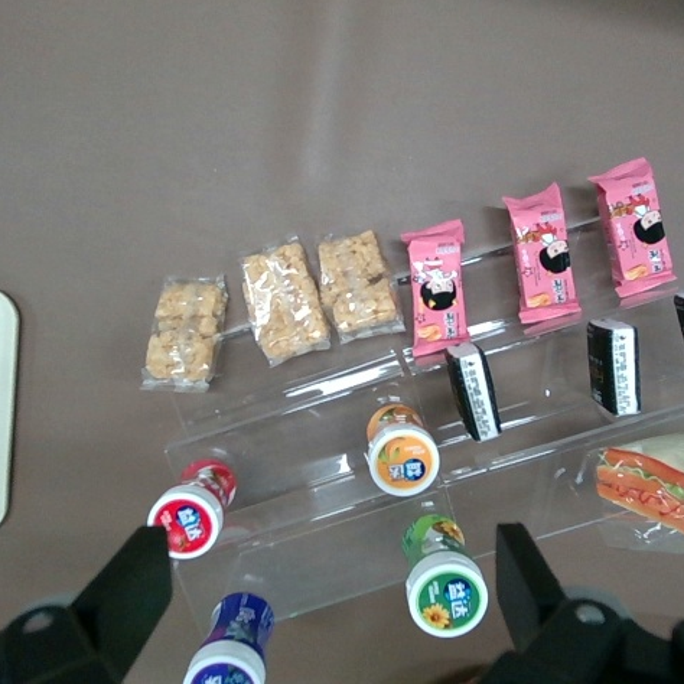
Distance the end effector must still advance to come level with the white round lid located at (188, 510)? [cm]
25.6 cm

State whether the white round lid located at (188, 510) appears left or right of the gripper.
Left

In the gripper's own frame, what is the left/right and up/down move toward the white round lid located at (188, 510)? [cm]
Left 13.3 cm and down 11.2 cm

